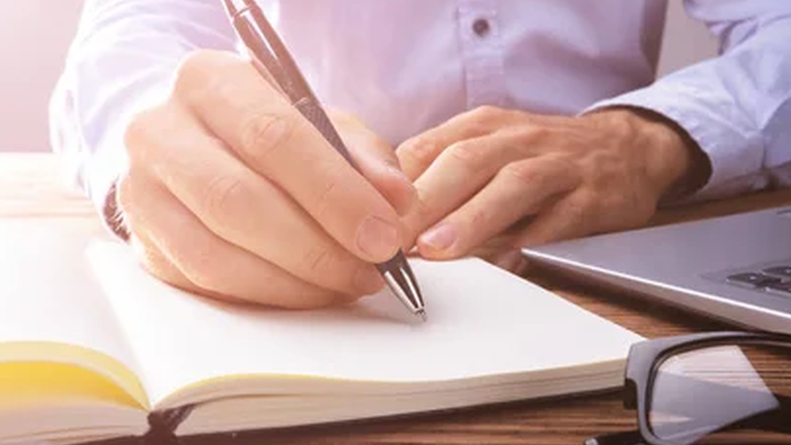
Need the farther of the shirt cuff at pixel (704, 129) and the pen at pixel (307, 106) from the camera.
The shirt cuff.
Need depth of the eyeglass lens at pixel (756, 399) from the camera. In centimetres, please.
38.3 cm.
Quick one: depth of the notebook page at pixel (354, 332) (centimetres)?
43.1 cm.
